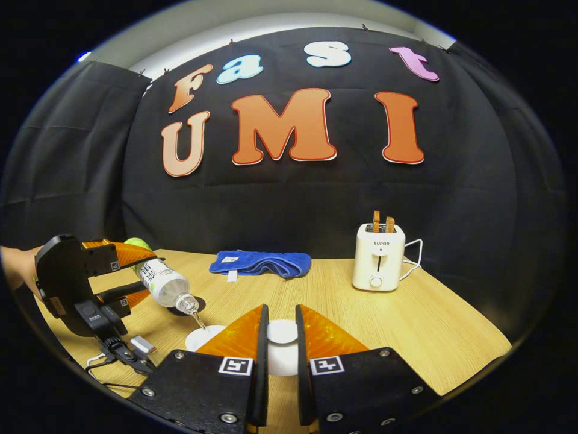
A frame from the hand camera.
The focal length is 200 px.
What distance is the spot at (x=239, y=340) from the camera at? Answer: 0.088 metres
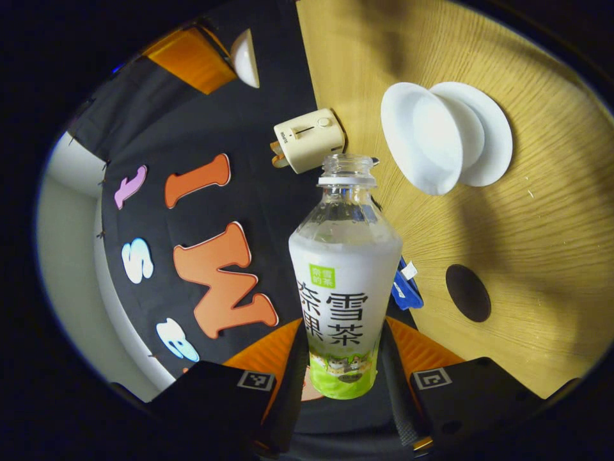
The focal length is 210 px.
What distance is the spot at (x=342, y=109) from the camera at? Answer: 0.377 metres
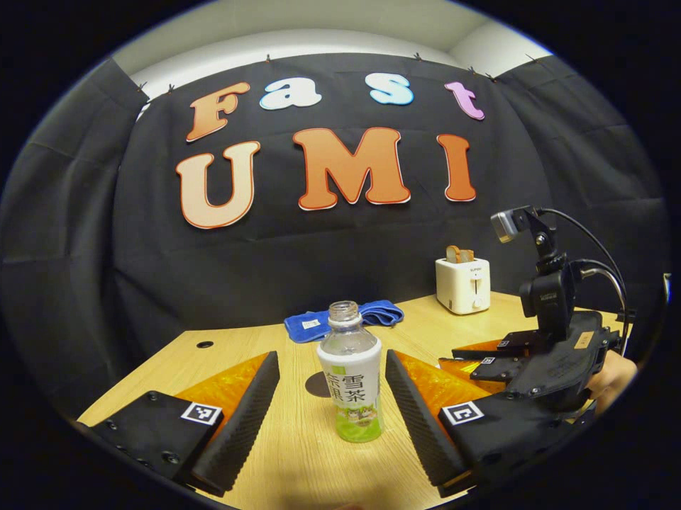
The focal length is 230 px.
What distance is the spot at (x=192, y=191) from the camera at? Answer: 0.615 metres
